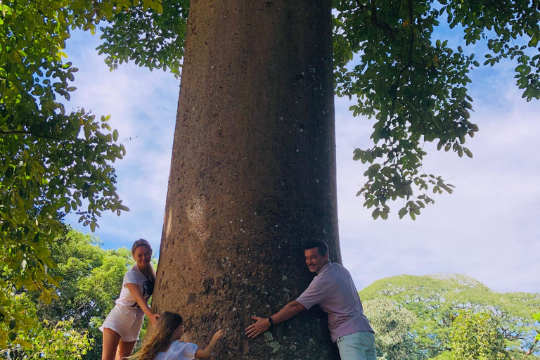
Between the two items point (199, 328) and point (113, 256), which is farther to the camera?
point (113, 256)

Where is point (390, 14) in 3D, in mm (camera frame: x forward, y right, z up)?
(6078, 1698, 2331)

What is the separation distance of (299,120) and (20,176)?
3.23 m

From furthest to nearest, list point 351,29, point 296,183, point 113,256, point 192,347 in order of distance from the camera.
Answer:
1. point 113,256
2. point 351,29
3. point 296,183
4. point 192,347

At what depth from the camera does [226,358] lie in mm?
2568

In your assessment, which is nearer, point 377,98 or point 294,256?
point 294,256

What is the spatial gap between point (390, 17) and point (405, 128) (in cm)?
197

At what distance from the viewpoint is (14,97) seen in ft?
15.9

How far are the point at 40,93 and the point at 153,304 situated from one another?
10.4 ft

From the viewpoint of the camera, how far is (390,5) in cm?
602

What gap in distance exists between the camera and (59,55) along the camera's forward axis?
18.6 ft

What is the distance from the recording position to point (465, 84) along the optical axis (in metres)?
7.25

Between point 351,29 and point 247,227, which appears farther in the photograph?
point 351,29

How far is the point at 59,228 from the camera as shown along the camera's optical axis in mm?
5430

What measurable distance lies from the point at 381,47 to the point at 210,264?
5.18 m

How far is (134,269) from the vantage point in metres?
3.83

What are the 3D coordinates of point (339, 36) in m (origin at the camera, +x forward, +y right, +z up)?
(8.94, 1.45, 2.96)

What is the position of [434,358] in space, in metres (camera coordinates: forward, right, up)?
(34.06, 13.01, -14.06)

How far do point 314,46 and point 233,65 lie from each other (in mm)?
799

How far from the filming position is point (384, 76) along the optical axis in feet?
20.5

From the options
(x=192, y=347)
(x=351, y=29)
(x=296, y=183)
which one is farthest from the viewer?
(x=351, y=29)

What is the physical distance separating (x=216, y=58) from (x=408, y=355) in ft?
113

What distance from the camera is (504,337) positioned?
106 feet
